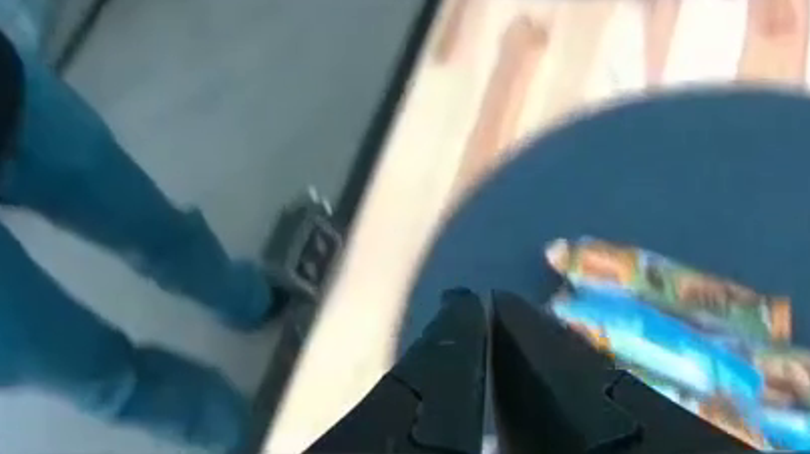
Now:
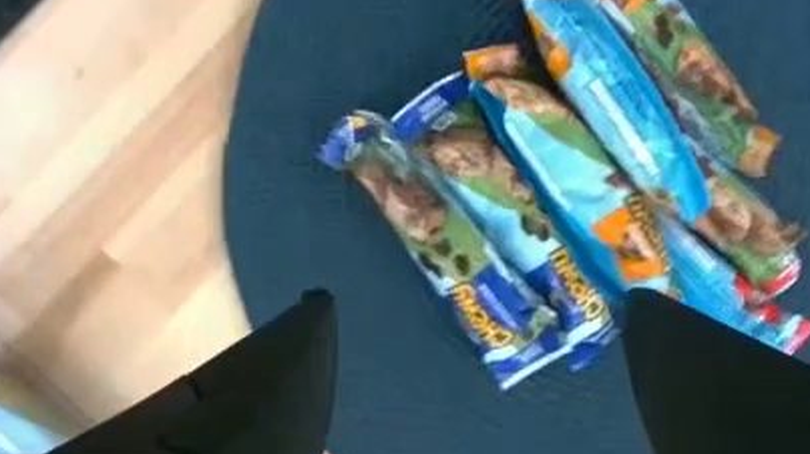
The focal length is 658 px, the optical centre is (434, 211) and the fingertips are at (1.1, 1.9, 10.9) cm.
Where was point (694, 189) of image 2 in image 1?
[742, 374]
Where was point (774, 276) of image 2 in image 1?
out of view
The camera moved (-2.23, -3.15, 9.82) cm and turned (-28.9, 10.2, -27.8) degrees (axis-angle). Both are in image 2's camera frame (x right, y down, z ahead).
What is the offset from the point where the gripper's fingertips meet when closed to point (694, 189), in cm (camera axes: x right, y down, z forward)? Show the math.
In image 1: (742, 374)
Lens distortion: small
Without the rotation = (742, 374) rotated by (28.9, -10.2, 27.8) degrees = (579, 136)
Parallax in x = 579 - 694 = -115 px
Pixels from centre = 579 - 434 = 145 px
Depth = (focal length * move right - pixels from centre * move ahead) / parallax = (658 * (-2.23) - 145 * 9.82) / (-115) = (-1467.34 - 1423.9) / (-115) = -2891.24 / (-115) = 25.1 cm
Right of the camera = (x - centre x) * depth / focal length = (694 - 434) * 25.1 / 658 = 9.9 cm
Down from the camera = (y - centre y) * depth / focal length = (189 - 211) * 25.1 / 658 = -0.8 cm
From the fingertips = (right, down, depth) - fingertips = (9.9, -0.8, 25.1) - (1.1, 1.9, 10.9) = (8.8, -2.7, 14.2) cm
Is that point where the fingertips would close? no
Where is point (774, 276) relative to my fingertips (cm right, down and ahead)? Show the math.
In image 1: out of view, so can't triangulate
Depth by eye ~ 27.5 cm
Right of the camera = (x - centre x) * depth / focal length = (774 - 434) * 27.5 / 658 = 14.2 cm
Down from the camera = (y - centre y) * depth / focal length = (276 - 211) * 27.5 / 658 = 2.7 cm
From the fingertips = (right, down, depth) - fingertips = (14.2, 2.7, 27.5) - (1.1, 1.9, 10.9) = (13.1, 0.8, 16.6) cm
Is that point where the fingertips would close? no
